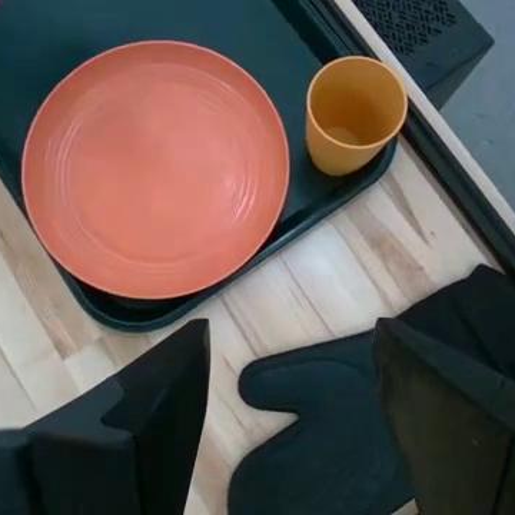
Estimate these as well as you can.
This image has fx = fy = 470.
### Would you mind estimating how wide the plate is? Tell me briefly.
It measures about 25.1 centimetres.

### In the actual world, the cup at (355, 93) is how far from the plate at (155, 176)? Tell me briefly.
roughly 20.6 centimetres

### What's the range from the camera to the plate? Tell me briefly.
46.4 centimetres or so.

